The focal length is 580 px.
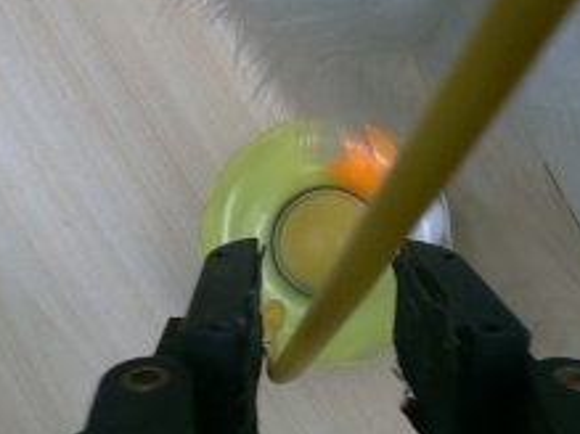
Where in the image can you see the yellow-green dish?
(258, 191)

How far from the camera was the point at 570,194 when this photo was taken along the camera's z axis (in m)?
0.24

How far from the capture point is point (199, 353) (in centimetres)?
7.5

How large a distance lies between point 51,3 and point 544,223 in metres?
0.23

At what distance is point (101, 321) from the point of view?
0.24m

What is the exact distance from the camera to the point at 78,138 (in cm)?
24.2

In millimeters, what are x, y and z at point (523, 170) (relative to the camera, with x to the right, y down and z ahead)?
(100, -20, 249)

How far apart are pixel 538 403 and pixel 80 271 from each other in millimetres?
210

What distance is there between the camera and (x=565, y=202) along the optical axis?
24.9cm

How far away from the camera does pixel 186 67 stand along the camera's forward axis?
24.5cm

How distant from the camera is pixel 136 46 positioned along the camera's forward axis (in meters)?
0.24

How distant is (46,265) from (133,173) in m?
0.05

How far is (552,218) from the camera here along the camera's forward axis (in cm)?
25.0

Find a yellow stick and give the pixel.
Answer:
[435,149]

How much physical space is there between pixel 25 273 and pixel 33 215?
2.5 cm

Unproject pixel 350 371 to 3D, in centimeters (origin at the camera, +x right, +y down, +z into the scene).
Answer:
(2.6, 6.7, 24.5)
